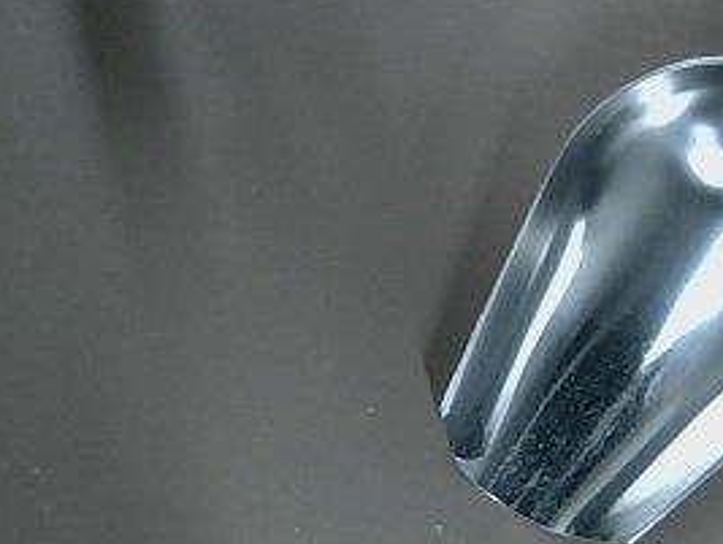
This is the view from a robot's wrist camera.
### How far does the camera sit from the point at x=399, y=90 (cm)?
The depth is 39.4 centimeters.

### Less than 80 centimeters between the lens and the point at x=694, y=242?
Yes

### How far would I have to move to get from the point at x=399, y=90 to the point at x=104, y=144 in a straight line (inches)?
Just about 3.7 inches.

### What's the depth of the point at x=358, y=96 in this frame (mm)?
Roughly 394 millimeters from the viewpoint.

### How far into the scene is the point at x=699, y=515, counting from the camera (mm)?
384 millimeters, roughly.

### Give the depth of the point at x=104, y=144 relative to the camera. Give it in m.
0.392 meters.

